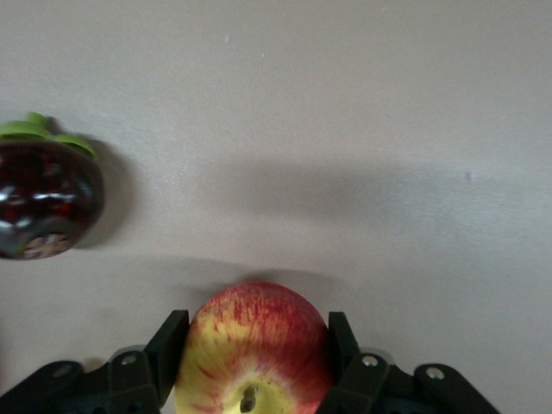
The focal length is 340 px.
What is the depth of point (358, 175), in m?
0.195
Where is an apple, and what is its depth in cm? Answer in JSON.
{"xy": [255, 354], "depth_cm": 12.1}
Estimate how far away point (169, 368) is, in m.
0.130
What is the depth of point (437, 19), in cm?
18.9
